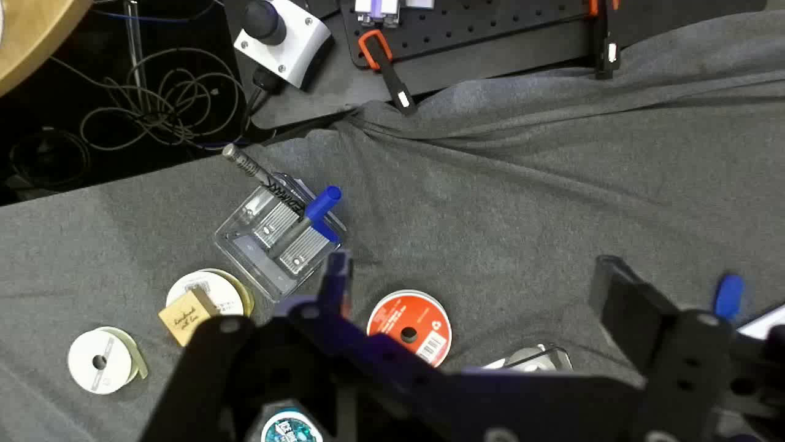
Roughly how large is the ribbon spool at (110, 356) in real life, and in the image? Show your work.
Physical size ≈ 9.6 cm
Endpoints: (71, 374), (137, 345)
Size in pixels = √((137 - 71)² + (374 - 345)²) = 72 px
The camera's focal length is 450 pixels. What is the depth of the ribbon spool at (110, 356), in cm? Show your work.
Depth = focal length · physical size / size in pixels = 450 · 9.6 / 72 = 60.0 cm
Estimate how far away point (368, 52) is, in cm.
52.4
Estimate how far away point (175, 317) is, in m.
0.553
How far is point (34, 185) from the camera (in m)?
1.490
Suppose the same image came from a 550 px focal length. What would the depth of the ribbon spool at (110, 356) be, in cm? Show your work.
Depth = focal length · physical size / size in pixels = 550 · 9.6 / 72 = 73.3 cm
